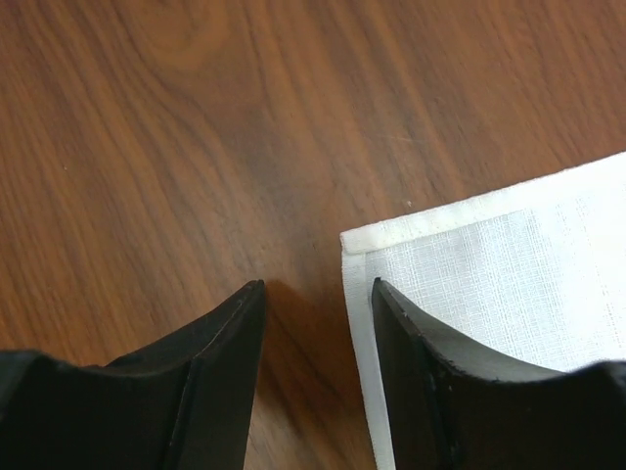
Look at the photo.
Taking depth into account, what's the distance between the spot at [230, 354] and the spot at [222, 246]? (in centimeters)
7.2
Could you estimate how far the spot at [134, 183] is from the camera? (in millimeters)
162
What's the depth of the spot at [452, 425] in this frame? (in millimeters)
61
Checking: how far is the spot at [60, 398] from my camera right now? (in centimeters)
3.9
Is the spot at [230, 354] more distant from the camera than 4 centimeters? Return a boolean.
true
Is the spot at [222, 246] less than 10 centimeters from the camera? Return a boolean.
false
